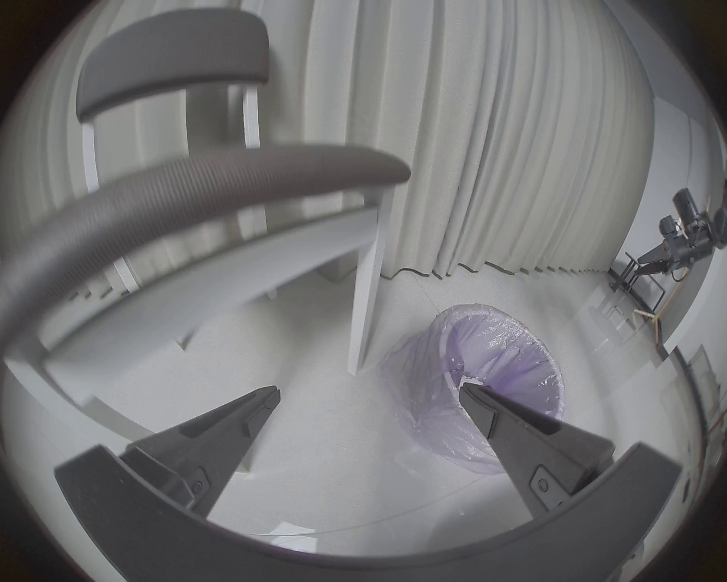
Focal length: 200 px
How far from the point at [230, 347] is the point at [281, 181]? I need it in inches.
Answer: 21.0 inches
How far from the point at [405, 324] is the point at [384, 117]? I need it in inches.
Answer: 25.2 inches
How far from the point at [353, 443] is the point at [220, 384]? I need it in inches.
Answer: 13.2 inches
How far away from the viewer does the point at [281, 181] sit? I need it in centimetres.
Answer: 8.8 centimetres
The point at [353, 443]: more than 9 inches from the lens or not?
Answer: yes
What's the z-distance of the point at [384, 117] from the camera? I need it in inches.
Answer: 18.0 inches
